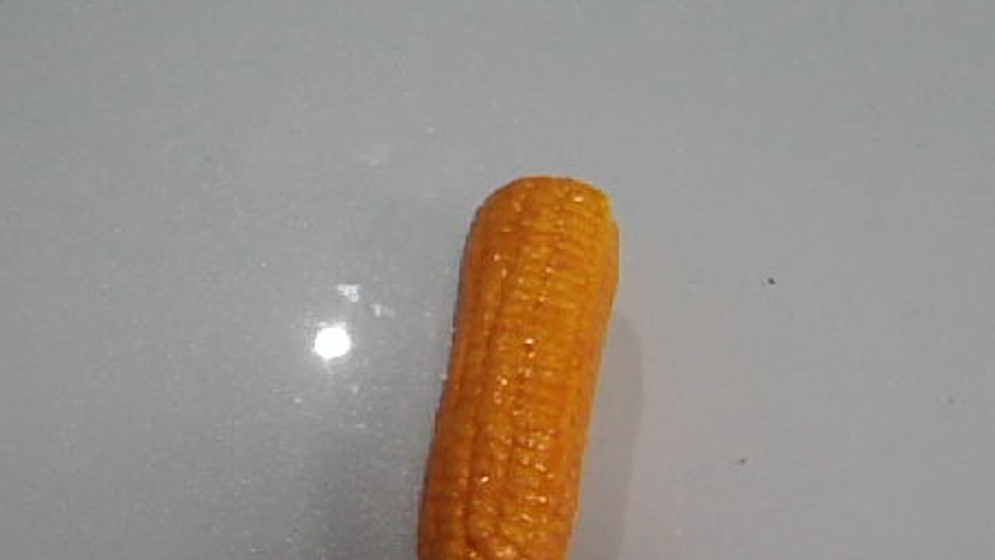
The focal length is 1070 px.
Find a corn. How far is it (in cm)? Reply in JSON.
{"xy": [536, 281], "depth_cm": 28.1}
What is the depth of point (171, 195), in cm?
34.6
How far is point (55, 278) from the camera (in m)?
0.327
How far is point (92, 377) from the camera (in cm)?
31.1
